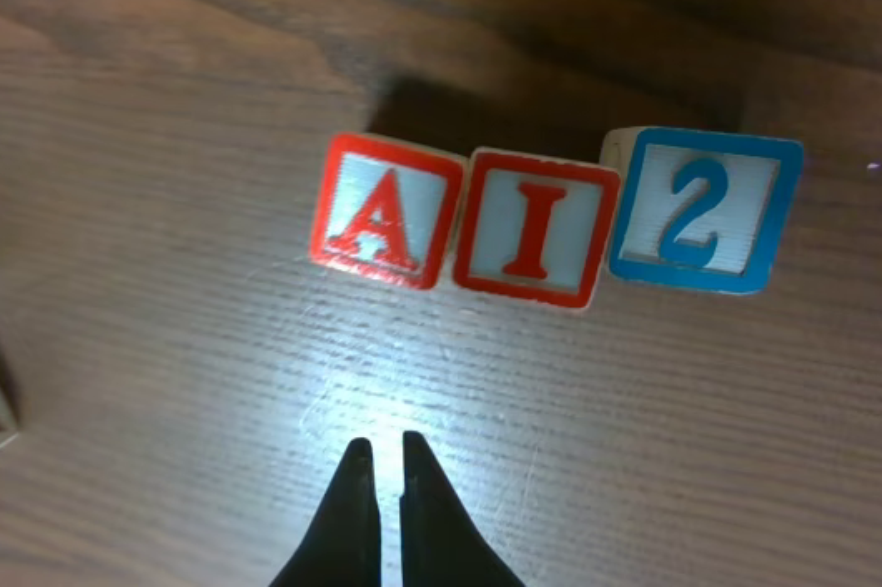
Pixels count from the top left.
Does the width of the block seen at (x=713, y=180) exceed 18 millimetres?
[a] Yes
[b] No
[a]
